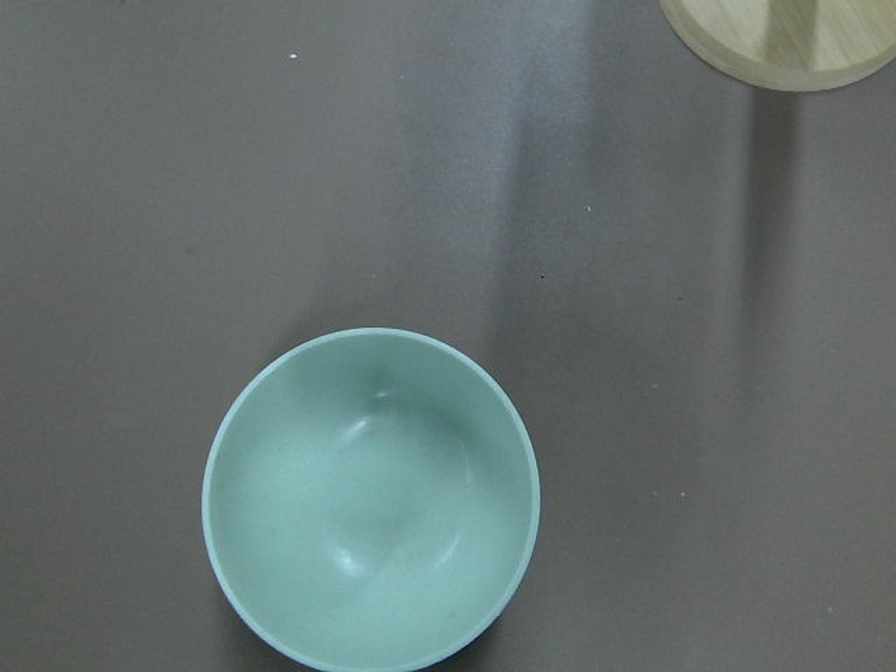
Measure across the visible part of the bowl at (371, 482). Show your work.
True size ≈ 13.5 cm
Edges: (202, 499), (539, 499)
Size in pixels = 539 - 202 = 337 px
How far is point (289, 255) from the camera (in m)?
0.336
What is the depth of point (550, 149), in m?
0.343
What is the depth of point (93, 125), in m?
0.353
